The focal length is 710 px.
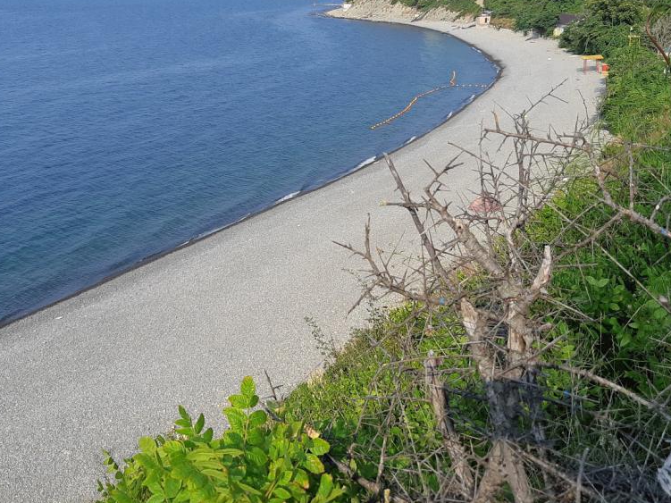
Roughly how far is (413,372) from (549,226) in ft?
12.3

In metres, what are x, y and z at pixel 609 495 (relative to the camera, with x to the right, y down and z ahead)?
(0.94, 0.84, 2.53)

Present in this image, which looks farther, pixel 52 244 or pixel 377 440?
pixel 52 244

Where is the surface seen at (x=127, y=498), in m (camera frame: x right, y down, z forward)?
(-0.92, 1.09, 3.09)

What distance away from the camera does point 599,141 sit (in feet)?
17.3

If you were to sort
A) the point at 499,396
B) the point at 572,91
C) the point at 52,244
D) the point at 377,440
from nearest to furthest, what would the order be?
the point at 499,396
the point at 377,440
the point at 52,244
the point at 572,91

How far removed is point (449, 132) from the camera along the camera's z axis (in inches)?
1424

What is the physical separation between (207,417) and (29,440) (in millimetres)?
3609

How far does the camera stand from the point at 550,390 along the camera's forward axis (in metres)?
3.36

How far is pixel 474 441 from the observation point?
399 cm

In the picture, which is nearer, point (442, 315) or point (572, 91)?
point (442, 315)

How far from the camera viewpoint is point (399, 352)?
498 cm

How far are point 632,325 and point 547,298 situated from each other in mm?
2563

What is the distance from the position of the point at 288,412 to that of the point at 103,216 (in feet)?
74.4

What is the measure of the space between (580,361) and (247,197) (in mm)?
25928

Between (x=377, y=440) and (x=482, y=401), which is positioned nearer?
(x=482, y=401)

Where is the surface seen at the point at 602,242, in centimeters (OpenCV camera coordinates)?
(206, -7, 561)

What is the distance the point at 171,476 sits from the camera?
2.68 meters

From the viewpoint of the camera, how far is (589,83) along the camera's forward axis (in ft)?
141

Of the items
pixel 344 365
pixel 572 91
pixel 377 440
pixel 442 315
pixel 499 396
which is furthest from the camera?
pixel 572 91

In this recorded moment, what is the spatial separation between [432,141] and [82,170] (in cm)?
1675

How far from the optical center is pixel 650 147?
3891 millimetres

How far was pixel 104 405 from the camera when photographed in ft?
47.8
